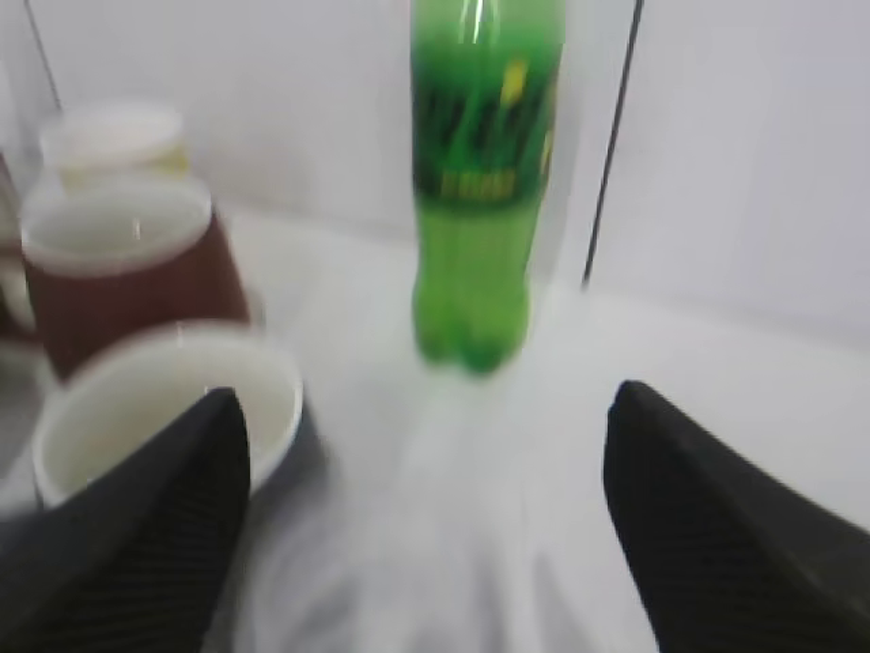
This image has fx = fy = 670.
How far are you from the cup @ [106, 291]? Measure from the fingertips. 0.190 m
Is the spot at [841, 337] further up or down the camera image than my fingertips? up
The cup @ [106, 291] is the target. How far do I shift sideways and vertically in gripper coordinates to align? left 0.123 m and down 0.031 m
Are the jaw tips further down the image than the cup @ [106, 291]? yes
